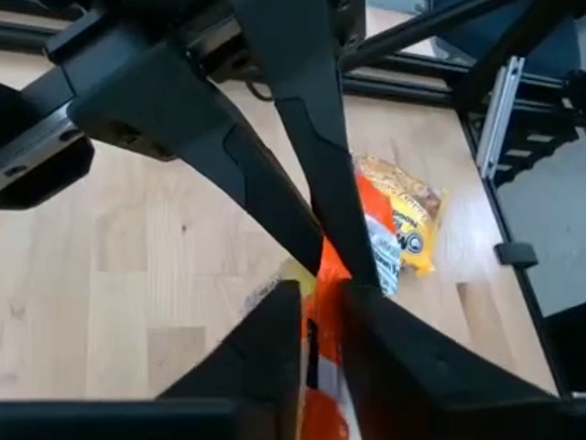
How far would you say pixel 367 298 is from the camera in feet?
0.31

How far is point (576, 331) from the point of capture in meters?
0.91

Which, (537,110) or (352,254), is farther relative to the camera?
(537,110)

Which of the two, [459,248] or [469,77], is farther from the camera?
[469,77]

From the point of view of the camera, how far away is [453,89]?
2.176 feet

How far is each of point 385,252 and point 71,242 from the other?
34.9 centimetres

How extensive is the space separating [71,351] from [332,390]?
323 mm

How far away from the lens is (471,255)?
0.56m

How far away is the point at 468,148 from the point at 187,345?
0.45m

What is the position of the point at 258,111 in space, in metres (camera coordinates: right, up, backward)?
(-0.040, 0.122, -0.540)

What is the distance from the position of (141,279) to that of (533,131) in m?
0.63

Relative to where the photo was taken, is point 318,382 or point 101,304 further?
point 101,304

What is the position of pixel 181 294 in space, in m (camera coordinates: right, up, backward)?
(-0.097, -0.064, -0.414)

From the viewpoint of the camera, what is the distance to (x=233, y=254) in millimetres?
450

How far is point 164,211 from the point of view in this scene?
1.455ft

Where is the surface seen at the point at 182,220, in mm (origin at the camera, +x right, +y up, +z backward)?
(-104, 0, -446)

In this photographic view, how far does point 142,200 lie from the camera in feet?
1.44

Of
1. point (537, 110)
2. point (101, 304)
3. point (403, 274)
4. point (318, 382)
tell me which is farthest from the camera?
point (537, 110)

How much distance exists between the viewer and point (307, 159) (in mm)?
113

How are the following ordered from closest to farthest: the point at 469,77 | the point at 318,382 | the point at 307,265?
the point at 318,382
the point at 307,265
the point at 469,77

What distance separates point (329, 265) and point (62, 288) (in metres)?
0.33

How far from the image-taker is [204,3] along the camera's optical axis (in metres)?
0.12

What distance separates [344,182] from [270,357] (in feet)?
0.18
